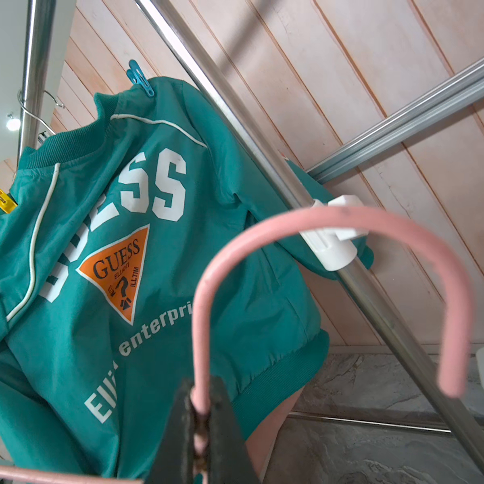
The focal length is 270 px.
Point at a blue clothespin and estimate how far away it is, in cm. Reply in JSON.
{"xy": [134, 73], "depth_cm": 34.3}
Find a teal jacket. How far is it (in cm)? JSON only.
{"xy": [145, 187], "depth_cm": 30.3}
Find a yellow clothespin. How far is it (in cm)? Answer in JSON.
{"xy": [11, 205], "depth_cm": 26.9}
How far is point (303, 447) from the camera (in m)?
0.509
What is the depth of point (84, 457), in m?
0.257
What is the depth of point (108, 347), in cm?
27.2
